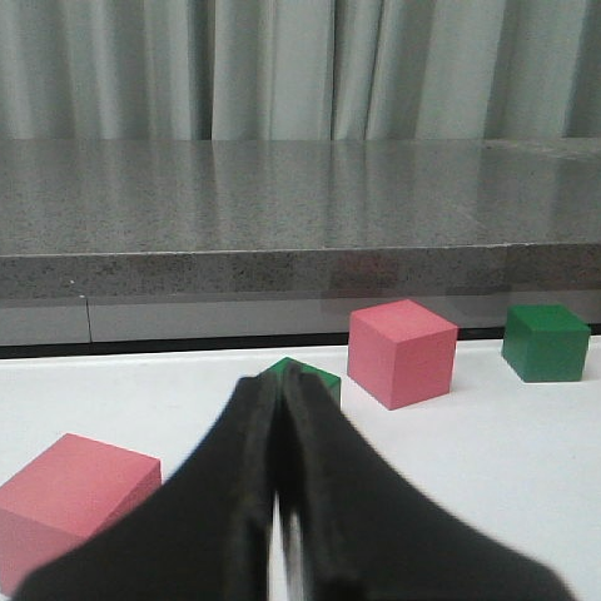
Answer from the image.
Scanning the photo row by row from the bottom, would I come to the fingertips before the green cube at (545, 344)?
yes
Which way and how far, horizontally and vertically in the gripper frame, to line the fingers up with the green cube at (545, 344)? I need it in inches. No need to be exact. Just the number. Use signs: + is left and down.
[-9, 6]
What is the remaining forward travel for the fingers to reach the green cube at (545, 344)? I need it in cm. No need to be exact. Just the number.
34
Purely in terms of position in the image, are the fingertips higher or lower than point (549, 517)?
higher
